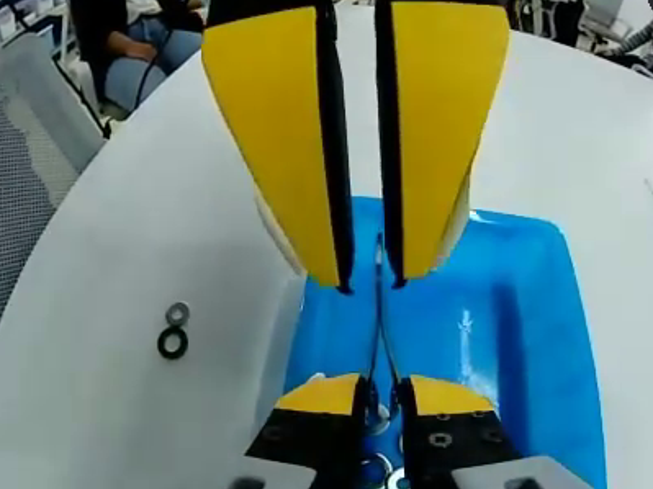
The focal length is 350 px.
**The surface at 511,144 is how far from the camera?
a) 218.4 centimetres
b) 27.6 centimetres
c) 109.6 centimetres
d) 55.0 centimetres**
b) 27.6 centimetres

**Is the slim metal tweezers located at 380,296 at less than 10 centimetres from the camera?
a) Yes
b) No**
b) No

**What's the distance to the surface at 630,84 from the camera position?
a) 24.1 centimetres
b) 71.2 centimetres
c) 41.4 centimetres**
c) 41.4 centimetres

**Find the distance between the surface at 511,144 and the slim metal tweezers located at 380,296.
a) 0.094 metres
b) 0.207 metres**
b) 0.207 metres

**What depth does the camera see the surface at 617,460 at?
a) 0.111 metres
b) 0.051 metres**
a) 0.111 metres

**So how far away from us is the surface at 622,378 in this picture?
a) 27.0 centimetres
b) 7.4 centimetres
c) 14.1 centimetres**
c) 14.1 centimetres

